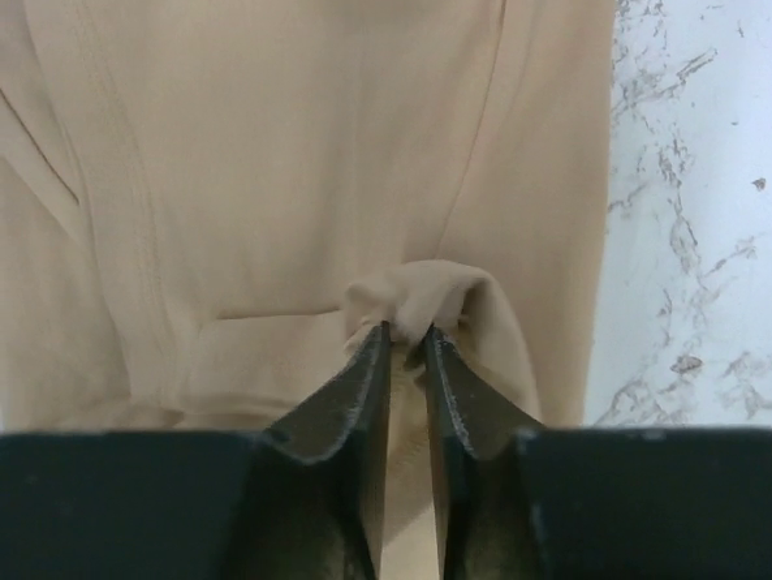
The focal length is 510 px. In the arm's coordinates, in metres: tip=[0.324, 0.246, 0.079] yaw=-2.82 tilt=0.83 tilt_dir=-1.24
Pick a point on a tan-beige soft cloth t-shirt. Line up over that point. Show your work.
Tan-beige soft cloth t-shirt: pixel (267, 155)
Spot straight below the gripper: (408, 332)
Offset right in the picture ≈ -0.054 m
Offset up in the picture ≈ 0.062 m
Picture right, in the arm's axes = (cos(yaw), sin(yaw)) = (cos(-2.82), sin(-2.82)) = (-0.949, -0.316)
Picture up, in the arm's axes = (-sin(yaw), cos(yaw)) = (0.316, -0.949)
Move = offset right × picture right + offset up × picture up = -0.054 × (-0.949, -0.316) + 0.062 × (0.316, -0.949) = (0.071, -0.042) m
New position = tip + move = (0.324, 0.246) + (0.071, -0.042) = (0.395, 0.204) m
Length of the move = √(0.071² + (-0.042)²) = 0.082 m
Already lined up (within 0.02 m)? 0.082 ≥ 0.02, so no
